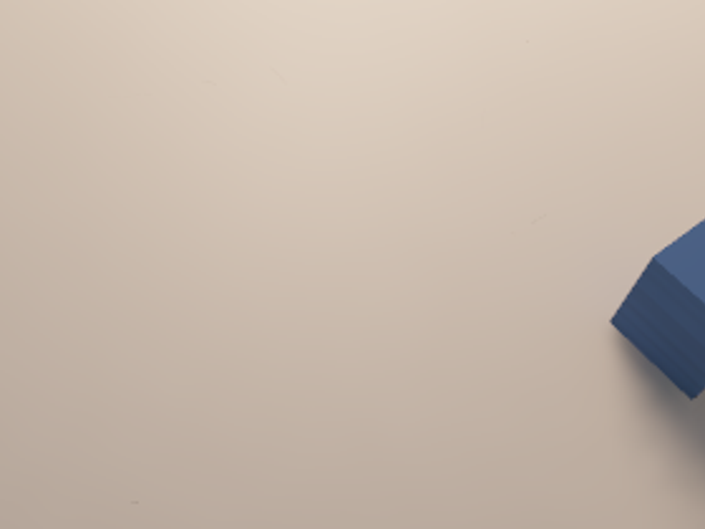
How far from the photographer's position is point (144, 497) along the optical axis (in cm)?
19.7

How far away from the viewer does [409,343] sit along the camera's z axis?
0.230 metres

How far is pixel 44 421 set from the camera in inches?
8.07

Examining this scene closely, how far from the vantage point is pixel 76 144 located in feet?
0.846

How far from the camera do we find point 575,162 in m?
0.282

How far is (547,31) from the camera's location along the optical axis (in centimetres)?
32.4

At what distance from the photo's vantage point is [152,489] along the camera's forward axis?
19.8 centimetres

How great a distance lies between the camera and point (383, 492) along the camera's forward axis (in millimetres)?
204

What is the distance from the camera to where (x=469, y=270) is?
0.248m
